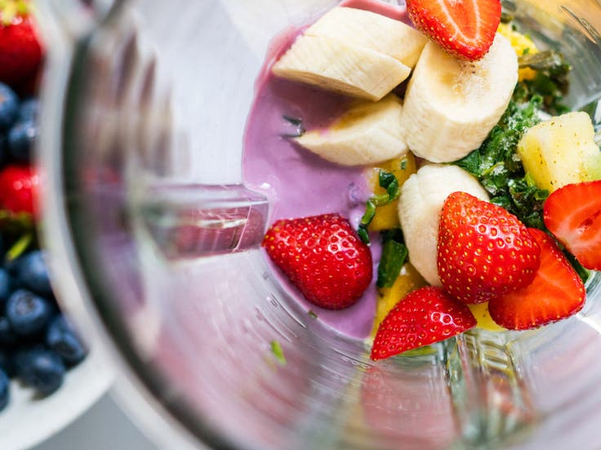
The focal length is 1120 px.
### How far does the camera sit from the ripe banana piece at (352,54)? (in centimeters)
29.1 cm.

### How far apart are the banana chunk at (456,99) and the whole strawberry at (2,25) in real space, point to point? (in centimeters)
15.0 cm.

### Based on this photo, what's the distance between pixel (20,384) and the yellow mango chunk at (390,208)? (in centimeters)
13.2 cm.

### does the camera sit more than 50 cm from the banana chunk at (456,99)
(Y/N)
N.

### Could you figure out which of the whole strawberry at (2,25) and pixel (448,72) is farther away?
The whole strawberry at (2,25).

### Report the depth value at the yellow mango chunk at (390,208). (in centimeters)
30.8 cm.

### How far is the ripe banana piece at (352,54) located from pixel (146,338)? (in centimeters)
9.3 cm.

### What's the spatial distance between pixel (448,72) and pixel (277,166)? (in centimeters)
5.5 cm.

